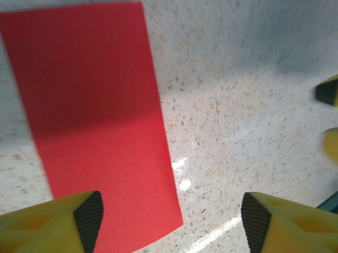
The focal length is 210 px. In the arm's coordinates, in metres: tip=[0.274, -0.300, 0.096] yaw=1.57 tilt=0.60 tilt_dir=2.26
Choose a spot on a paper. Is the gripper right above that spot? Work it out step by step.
Paper: pixel (95, 116)
Where the gripper would land: (123, 157)
Error right in the image ≈ -0.021 m
Error up in the image ≈ 0.036 m
Image right, in the arm's axes = (cos(yaw), sin(yaw)) = (cos(1.57), sin(1.57)) = (0.001, 1.000)
Image up, in the arm's axes = (-sin(yaw), cos(yaw)) = (-1.000, 0.001)
Move = error right * image right + error up * image up = -0.021 * (0.001, 1.000) + 0.036 * (-1.000, 0.001) = (-0.036, -0.021) m
Target = tip + move = (0.274, -0.300) + (-0.036, -0.021) = (0.238, -0.321) m
Distance to move = sqrt((-0.036)^2 + (-0.021)^2) = 0.042 m
Lined up (within 0.02 m)? 0.042 >= 0.02, so no
